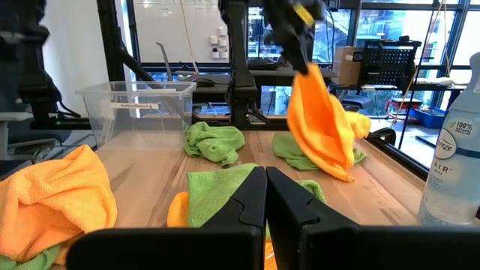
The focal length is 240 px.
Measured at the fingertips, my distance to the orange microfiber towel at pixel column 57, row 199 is 12 in.
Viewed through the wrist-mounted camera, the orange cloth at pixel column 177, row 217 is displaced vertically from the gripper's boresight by 7 in down.
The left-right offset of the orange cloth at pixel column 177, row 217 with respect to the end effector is 4 in to the left.
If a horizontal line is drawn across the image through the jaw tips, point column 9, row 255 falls below it.
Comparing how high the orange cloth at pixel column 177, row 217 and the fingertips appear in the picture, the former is lower.
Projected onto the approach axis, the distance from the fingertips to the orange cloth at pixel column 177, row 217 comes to 7 in.
